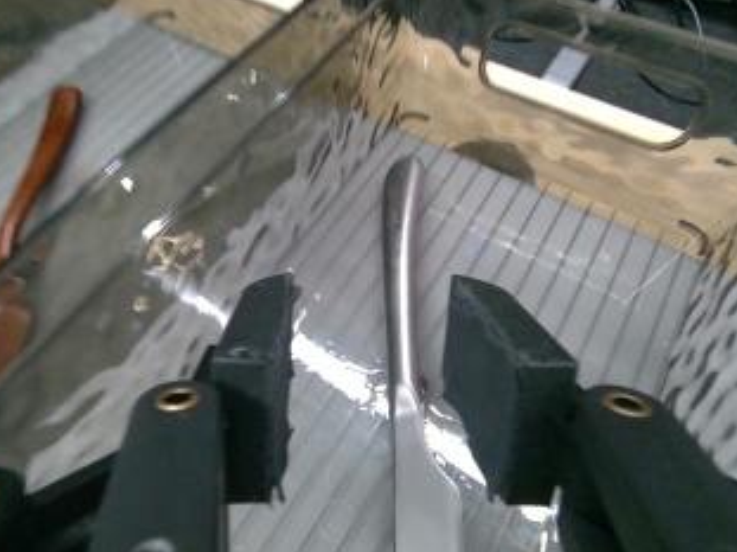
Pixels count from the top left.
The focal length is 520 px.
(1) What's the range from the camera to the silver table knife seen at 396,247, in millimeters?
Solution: 220 mm
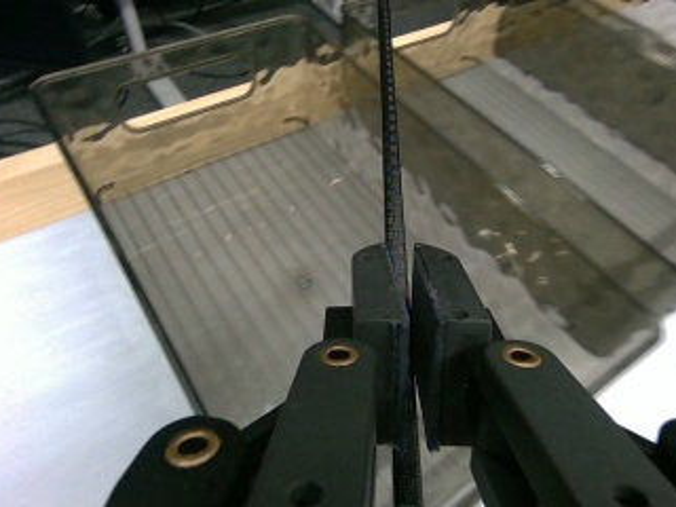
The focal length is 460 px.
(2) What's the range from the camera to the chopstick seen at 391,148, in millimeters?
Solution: 137 mm
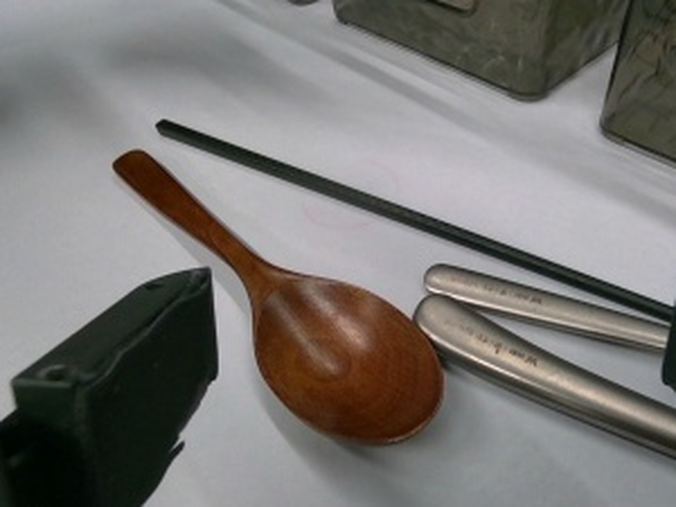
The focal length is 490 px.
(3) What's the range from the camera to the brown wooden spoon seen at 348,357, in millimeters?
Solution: 126 mm
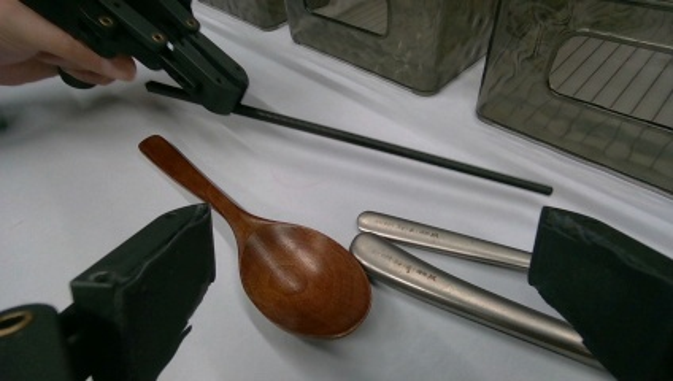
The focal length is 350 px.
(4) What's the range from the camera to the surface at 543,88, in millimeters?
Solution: 167 mm
